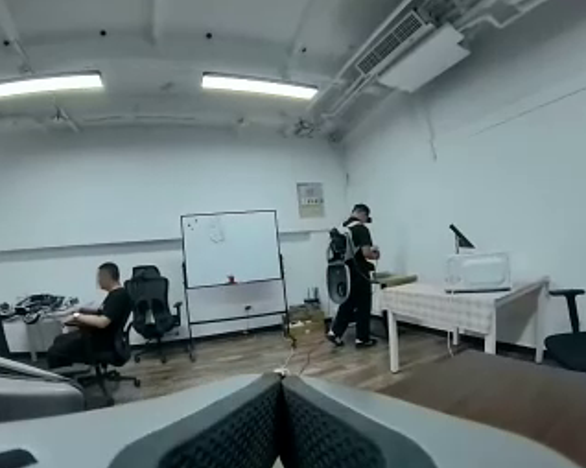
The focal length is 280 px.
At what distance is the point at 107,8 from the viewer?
70.69 inches

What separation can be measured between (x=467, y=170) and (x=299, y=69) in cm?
214.2

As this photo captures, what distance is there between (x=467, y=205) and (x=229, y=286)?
121.58 inches

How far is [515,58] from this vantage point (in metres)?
1.92

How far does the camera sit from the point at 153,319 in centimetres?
282.1

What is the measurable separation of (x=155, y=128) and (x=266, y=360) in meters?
3.35

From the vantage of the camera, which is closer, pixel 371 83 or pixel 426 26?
pixel 426 26

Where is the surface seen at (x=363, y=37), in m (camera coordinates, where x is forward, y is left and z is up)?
(2.724, -0.806, 2.203)

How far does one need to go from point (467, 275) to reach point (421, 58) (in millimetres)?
2041

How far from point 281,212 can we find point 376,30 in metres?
2.65

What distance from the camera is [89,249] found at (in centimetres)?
308.5

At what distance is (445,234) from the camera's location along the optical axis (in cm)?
288.6

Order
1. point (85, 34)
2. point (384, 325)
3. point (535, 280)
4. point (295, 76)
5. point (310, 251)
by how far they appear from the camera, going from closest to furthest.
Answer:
1. point (535, 280)
2. point (85, 34)
3. point (295, 76)
4. point (384, 325)
5. point (310, 251)

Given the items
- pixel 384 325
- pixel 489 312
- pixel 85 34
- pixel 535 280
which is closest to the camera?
pixel 489 312

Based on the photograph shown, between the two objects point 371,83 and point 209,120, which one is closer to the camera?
point 371,83

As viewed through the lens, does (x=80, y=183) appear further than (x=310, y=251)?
No

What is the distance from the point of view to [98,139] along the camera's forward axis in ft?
10.47

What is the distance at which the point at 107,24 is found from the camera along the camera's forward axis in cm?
196.6

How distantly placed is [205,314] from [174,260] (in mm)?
841

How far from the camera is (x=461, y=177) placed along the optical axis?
2.65 metres

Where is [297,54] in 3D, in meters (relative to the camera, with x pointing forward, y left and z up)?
(2.891, -0.064, 2.065)

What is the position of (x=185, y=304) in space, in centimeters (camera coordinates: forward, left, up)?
(347.2, 143.1, -94.1)

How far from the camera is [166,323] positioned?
2882 millimetres
